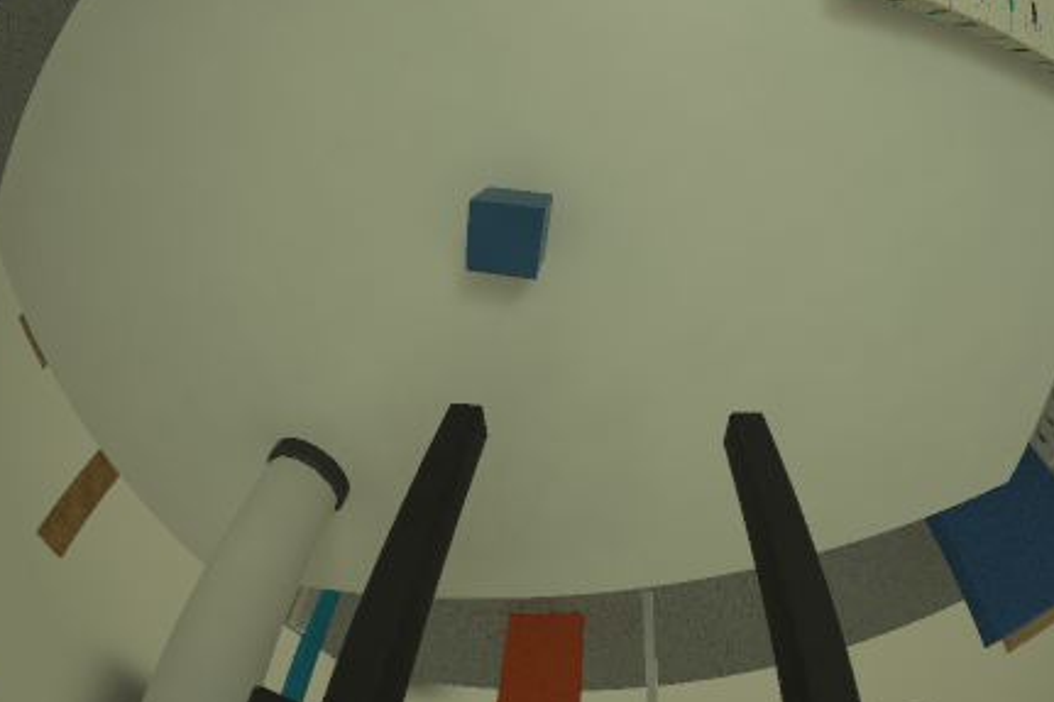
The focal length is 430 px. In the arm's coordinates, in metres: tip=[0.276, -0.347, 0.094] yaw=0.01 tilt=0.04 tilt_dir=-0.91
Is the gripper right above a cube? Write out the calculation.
Cube: pixel (507, 231)
Spot straight below the gripper: (603, 244)
Offset right in the image ≈ -0.047 m
Offset up in the image ≈ 0.018 m
Image right, in the arm's axes = (cos(yaw), sin(yaw)) = (cos(0.01), sin(0.01)) = (1.000, 0.010)
Image up, in the arm's axes = (-sin(yaw), cos(yaw)) = (-0.010, 1.000)
Move = offset right × image right + offset up × image up = -0.047 × (1.000, 0.010) + 0.018 × (-0.010, 1.000) = (-0.047, 0.018) m
New position = tip + move = (0.276, -0.347) + (-0.047, 0.018) = (0.229, -0.329) m
Length of the move = √((-0.047)² + 0.018²) = 0.050 m
Lined up (within 0.02 m)? 0.050 ≥ 0.02, so no
